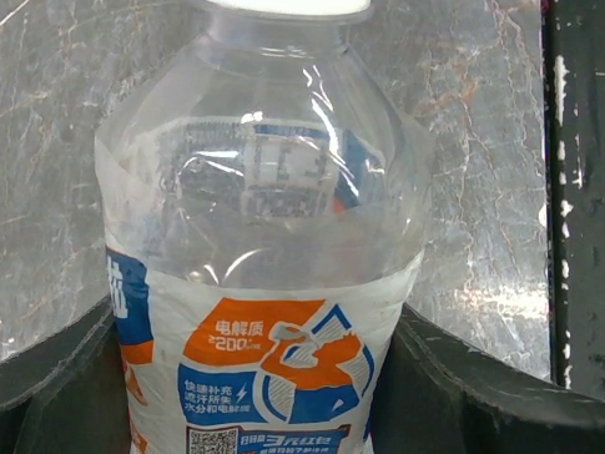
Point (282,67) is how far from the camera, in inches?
Roughly 3.4 in from the viewpoint.
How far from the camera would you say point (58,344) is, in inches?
About 3.7 in.
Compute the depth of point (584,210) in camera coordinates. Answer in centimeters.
29.0 cm from the camera.
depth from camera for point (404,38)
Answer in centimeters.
I'd estimate 34.2 cm.
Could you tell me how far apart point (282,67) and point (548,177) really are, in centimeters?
Just about 26.1 cm.
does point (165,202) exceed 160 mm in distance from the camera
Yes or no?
No
